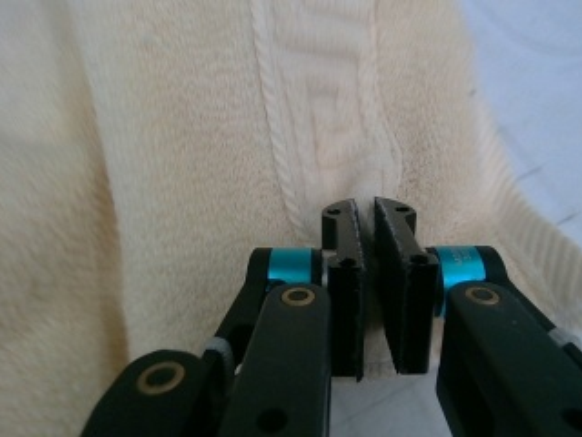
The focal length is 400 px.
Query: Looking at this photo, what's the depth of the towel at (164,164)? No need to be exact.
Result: around 0.12 metres
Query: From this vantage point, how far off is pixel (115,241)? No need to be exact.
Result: around 0.12 metres
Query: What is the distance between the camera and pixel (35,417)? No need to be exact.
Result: around 0.10 metres
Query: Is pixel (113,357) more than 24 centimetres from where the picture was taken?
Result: no
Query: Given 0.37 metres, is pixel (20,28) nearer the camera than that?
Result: yes
